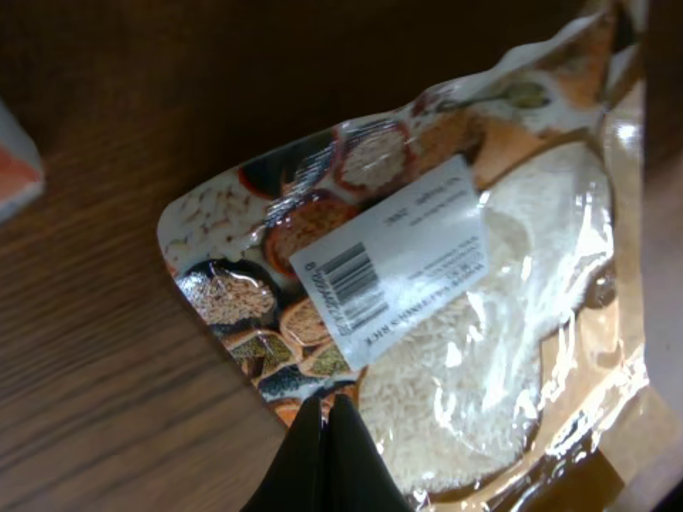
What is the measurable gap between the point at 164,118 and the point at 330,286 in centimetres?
5.3

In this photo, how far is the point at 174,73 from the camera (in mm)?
95

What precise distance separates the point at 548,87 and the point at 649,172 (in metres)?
0.110

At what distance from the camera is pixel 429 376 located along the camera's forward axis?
0.146m

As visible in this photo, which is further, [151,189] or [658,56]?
[658,56]

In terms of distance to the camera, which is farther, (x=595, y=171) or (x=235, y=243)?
(x=595, y=171)

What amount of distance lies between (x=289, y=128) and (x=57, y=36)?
0.050 meters

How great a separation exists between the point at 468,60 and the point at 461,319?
7.6 cm

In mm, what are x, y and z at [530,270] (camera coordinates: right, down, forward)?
(61, 5, 151)

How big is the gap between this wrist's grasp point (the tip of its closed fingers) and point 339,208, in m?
0.046

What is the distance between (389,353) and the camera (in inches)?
5.22

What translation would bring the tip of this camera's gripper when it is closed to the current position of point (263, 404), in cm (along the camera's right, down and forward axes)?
(-2.0, 1.0, 4.0)

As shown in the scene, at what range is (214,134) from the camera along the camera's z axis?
4.07 inches

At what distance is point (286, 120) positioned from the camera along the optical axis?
0.111 m

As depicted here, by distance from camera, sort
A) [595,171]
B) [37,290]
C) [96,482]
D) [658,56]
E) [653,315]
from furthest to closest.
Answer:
[653,315], [658,56], [595,171], [96,482], [37,290]

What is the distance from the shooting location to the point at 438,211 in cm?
11.6

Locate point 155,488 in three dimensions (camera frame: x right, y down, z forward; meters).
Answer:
(-0.051, 0.064, 0.125)

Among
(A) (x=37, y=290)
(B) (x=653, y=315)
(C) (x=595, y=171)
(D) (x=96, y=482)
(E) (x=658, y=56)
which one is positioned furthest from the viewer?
(B) (x=653, y=315)

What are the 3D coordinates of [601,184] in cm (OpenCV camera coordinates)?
(8.8, -2.4, 15.7)

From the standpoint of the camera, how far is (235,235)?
4.04 inches

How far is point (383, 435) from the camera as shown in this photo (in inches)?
5.77

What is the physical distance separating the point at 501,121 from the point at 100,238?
0.099 metres

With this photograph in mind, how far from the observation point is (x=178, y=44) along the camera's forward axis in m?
0.094

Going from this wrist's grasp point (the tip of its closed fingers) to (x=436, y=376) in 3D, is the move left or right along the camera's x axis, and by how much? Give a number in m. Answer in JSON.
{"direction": "right", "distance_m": 0.033}

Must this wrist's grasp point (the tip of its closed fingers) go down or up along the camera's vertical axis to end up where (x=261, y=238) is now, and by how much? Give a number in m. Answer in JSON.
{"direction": "up", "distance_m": 0.038}

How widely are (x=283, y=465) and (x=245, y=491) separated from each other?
88mm

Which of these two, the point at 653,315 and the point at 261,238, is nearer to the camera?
the point at 261,238
